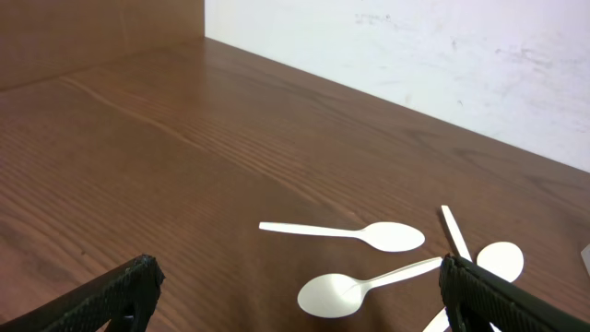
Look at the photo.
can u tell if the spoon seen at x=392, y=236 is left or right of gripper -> right
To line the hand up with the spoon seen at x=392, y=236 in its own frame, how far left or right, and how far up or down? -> 10.0cm to the right and 13.0cm down
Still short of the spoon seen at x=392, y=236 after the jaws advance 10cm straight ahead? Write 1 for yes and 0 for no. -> 1
